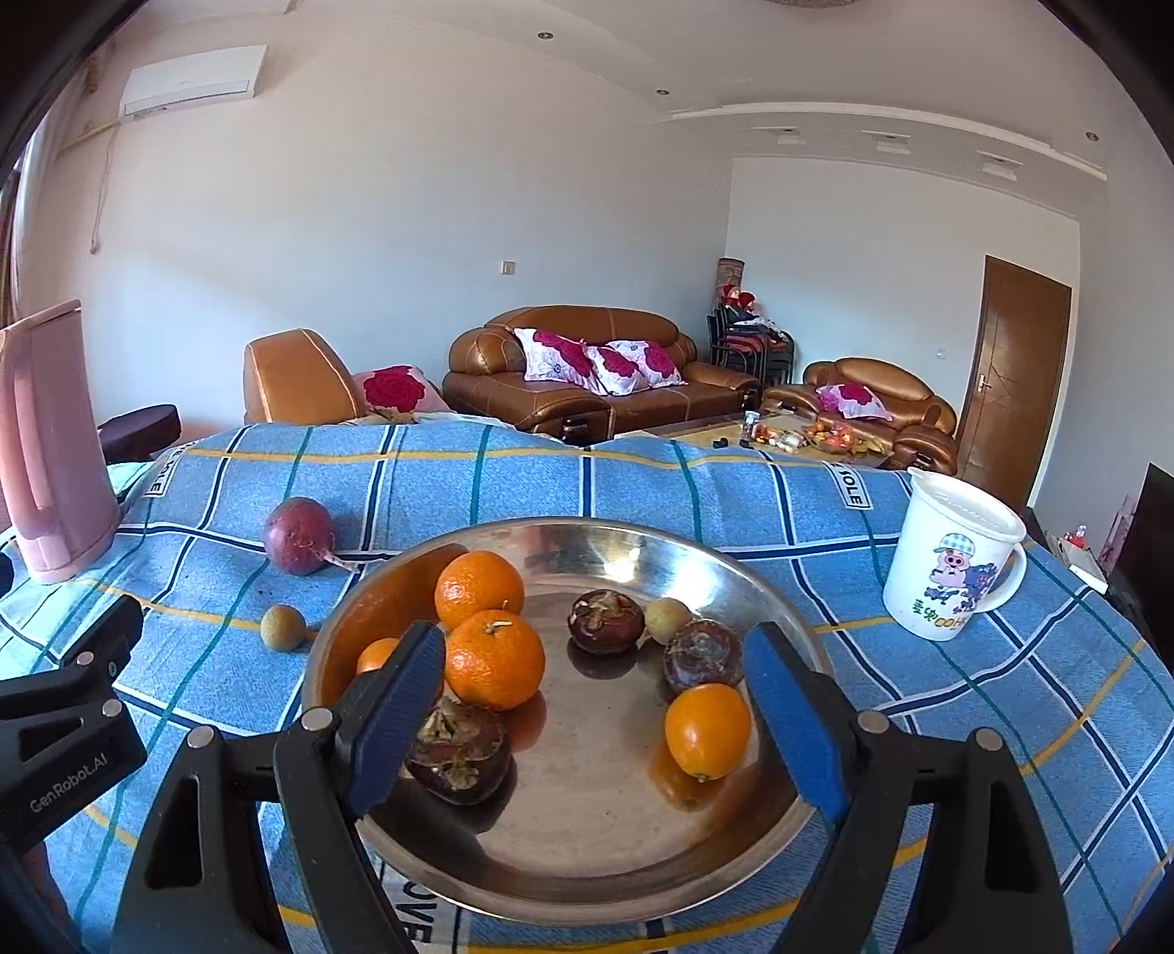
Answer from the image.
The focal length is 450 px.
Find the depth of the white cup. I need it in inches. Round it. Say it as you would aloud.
Eight inches.
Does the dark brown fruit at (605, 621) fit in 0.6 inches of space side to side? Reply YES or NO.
NO.
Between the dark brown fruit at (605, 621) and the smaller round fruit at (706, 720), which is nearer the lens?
The smaller round fruit.
